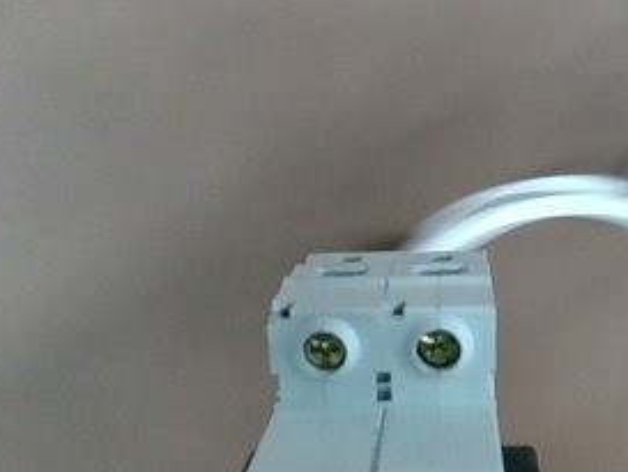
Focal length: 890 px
- does pixel <24, 192> sit further than 500 millimeters away from the lens
Return a boolean.
- false
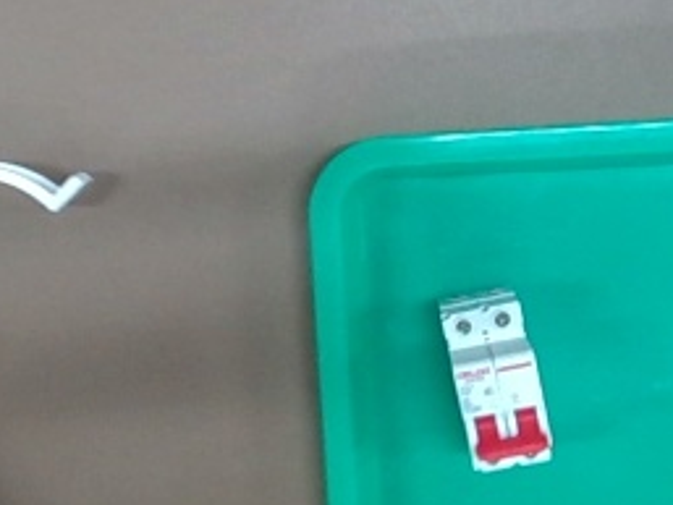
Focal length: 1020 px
- does pixel <519, 187> sit further than 900 millimeters away from the lens
Return a boolean.
- false
